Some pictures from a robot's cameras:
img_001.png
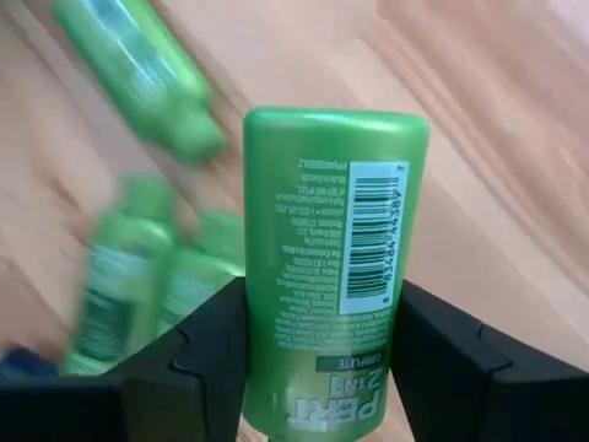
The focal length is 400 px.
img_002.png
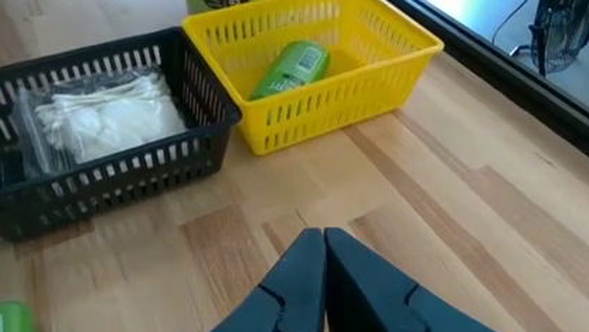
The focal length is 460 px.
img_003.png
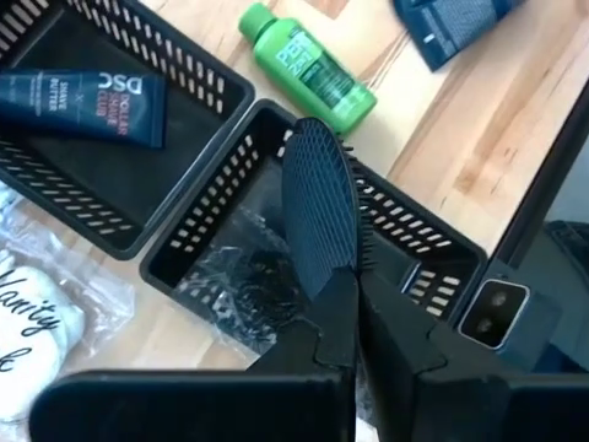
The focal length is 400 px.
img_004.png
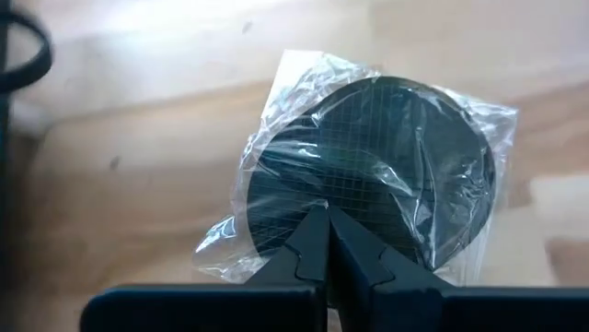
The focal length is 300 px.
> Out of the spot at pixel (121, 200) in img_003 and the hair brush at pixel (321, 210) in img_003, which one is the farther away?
the spot at pixel (121, 200) in img_003
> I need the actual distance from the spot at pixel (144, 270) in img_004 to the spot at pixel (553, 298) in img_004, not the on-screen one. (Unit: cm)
12.2 cm
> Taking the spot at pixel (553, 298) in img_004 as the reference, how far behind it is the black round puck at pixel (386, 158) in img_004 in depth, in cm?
7.2 cm
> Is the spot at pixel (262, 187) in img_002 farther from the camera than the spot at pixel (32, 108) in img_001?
yes
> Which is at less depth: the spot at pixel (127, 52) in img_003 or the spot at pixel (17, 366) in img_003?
the spot at pixel (17, 366) in img_003
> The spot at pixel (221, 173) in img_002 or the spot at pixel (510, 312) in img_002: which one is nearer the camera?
the spot at pixel (510, 312) in img_002
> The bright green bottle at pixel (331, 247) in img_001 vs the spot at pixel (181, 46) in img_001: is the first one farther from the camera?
no
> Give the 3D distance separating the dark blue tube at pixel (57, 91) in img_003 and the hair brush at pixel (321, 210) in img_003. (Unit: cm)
19.0 cm
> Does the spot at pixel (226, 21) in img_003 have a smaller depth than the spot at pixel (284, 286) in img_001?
no
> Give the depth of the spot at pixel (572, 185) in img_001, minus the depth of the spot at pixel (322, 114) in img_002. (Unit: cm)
-15.0 cm
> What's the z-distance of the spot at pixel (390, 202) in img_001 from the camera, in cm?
7.8 cm
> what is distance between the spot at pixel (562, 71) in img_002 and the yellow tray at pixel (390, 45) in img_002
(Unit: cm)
194.7 cm
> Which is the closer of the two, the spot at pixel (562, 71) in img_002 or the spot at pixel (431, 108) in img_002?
the spot at pixel (431, 108) in img_002
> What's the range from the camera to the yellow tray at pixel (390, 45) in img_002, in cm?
35.5 cm
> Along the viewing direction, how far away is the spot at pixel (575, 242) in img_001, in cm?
15.6 cm
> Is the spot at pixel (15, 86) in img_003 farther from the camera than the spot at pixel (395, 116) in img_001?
yes
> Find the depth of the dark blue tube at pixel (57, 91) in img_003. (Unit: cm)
23.2 cm
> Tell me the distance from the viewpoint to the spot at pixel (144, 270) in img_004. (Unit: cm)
11.4 cm
